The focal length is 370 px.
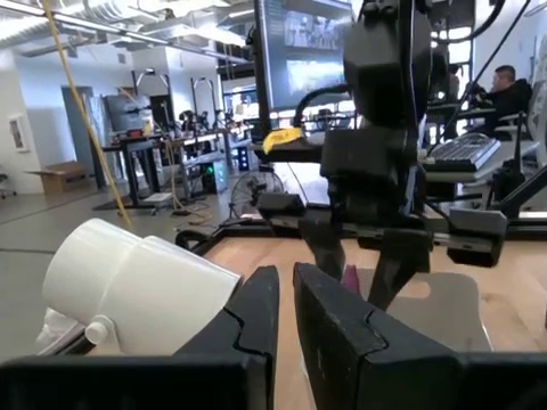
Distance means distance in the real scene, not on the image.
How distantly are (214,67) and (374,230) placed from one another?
219.84 inches

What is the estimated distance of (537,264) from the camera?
0.57 metres

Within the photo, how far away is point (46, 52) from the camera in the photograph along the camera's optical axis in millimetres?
5438

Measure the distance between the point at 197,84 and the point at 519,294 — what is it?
5.29 metres

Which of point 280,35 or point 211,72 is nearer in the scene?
point 280,35

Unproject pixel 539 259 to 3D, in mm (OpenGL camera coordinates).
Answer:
(408, -83, -591)

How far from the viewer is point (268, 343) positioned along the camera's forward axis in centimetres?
6.3

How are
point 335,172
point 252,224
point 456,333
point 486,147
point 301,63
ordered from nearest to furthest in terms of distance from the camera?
point 335,172 < point 456,333 < point 252,224 < point 486,147 < point 301,63

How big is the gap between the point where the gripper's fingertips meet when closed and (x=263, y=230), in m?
0.70

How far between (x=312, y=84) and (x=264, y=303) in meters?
1.55

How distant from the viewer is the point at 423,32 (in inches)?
10.35

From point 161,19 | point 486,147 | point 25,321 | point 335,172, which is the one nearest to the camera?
point 335,172

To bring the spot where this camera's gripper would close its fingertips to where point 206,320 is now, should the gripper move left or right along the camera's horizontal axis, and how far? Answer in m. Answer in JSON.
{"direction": "left", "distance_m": 0.055}

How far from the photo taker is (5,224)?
185.59 inches

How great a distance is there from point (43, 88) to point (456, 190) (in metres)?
6.47

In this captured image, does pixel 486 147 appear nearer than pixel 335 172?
No

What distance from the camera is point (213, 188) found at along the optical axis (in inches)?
196.01

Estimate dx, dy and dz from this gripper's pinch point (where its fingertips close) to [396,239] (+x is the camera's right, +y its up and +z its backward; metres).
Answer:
(0.083, -0.004, -0.154)

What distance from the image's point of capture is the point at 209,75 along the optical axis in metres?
5.41

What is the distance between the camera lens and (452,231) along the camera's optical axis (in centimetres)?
26.0

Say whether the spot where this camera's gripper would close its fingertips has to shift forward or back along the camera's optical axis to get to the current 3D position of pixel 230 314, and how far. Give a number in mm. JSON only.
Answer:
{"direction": "back", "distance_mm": 38}

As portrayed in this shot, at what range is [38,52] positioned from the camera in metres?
5.39

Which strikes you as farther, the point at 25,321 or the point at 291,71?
the point at 25,321

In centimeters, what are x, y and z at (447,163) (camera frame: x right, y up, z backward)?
(43.2, 10.4, -95.1)

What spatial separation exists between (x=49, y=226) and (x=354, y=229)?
5.09m

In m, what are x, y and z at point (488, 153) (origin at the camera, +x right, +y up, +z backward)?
(0.586, 0.142, -1.049)

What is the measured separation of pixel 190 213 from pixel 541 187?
3.89 meters
